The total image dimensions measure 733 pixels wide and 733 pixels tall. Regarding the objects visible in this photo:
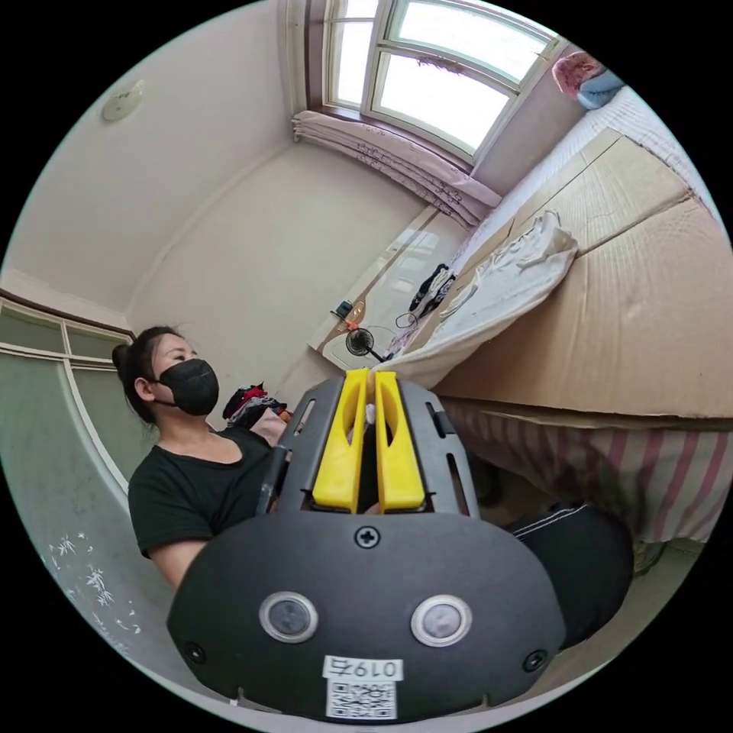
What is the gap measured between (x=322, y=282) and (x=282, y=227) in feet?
3.52

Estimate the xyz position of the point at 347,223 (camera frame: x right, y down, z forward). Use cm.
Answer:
(-27.0, -193.0, 240.5)

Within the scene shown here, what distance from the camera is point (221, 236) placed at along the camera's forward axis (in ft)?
7.44

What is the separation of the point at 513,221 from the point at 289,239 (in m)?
2.52

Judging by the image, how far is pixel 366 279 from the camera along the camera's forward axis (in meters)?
2.30

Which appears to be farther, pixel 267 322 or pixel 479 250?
pixel 267 322

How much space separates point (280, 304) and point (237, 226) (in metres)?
1.50

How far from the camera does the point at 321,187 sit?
2.39m

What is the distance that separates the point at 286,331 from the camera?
2360 mm

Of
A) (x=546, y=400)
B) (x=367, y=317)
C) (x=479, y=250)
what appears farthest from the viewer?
(x=367, y=317)

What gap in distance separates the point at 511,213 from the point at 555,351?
65.70 inches

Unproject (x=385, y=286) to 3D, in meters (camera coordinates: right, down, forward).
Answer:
(0.206, -0.946, 2.288)

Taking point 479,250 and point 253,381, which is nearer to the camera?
point 479,250

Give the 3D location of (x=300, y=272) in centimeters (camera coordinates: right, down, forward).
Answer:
(-81.8, -119.1, 236.8)

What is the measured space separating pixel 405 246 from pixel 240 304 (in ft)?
7.15

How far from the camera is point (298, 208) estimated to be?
2364 millimetres

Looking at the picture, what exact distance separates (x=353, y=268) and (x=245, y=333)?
152.8 cm

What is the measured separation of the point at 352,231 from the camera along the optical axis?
2.41m

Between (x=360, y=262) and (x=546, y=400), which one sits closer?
(x=546, y=400)

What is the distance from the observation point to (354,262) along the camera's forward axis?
2.40 meters

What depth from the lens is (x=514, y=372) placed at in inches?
13.98

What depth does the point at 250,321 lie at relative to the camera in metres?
2.33

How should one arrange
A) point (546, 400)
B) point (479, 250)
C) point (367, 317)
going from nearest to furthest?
point (546, 400), point (479, 250), point (367, 317)
